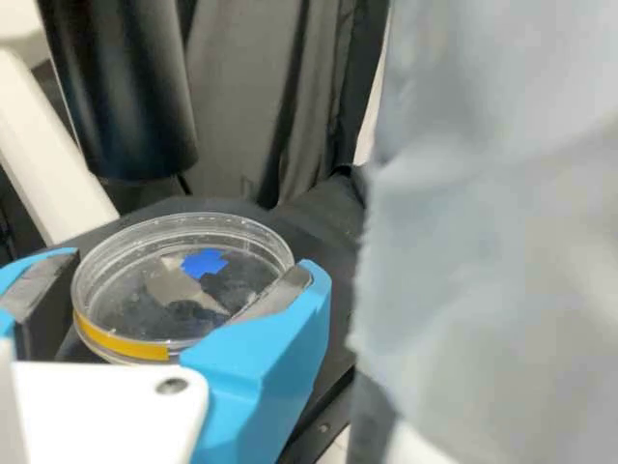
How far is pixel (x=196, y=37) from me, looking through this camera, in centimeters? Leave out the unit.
81.2
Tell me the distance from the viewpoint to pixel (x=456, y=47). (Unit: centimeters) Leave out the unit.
3.9
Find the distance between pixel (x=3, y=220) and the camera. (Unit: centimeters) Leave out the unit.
78.1
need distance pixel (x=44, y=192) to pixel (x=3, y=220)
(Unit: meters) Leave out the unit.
0.643
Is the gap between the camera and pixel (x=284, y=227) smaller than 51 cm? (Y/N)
Y
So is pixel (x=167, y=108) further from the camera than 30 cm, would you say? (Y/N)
N
